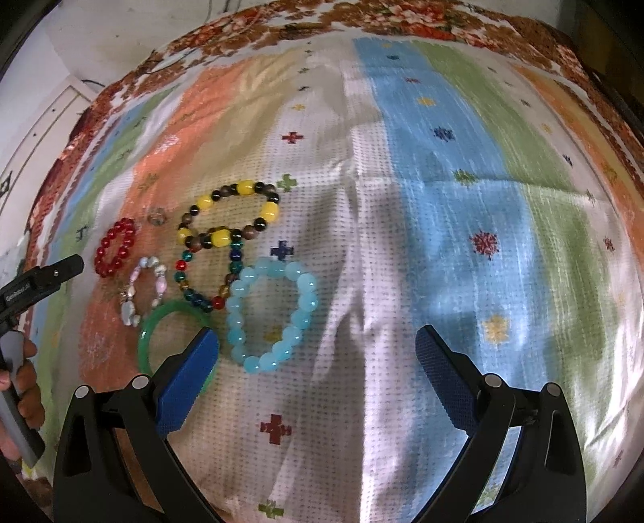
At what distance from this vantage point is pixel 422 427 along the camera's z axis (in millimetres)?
108

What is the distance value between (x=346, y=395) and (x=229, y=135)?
271mm

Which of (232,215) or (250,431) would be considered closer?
(250,431)

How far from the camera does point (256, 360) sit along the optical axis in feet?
0.455

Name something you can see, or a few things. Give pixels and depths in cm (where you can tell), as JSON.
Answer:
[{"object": "light-blue bracelet", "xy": [272, 314]}, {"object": "bed", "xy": [443, 201], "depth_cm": 16.0}]

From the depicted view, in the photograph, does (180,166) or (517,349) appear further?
(180,166)

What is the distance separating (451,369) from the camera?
0.076 m

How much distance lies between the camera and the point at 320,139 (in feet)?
0.656

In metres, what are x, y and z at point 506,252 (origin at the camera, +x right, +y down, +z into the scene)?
(0.131, -0.008, 0.139)

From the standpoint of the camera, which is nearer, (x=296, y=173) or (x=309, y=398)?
(x=309, y=398)

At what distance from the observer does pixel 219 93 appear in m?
0.297

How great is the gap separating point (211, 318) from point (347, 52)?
42.6 cm

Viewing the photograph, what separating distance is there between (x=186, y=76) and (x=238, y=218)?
528 millimetres

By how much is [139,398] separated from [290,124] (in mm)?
248

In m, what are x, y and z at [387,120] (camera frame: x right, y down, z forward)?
(0.062, -0.134, 0.198)

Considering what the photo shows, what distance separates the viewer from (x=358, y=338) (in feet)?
0.443

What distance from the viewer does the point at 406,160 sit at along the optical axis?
0.177 metres

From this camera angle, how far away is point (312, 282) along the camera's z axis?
15.2 cm
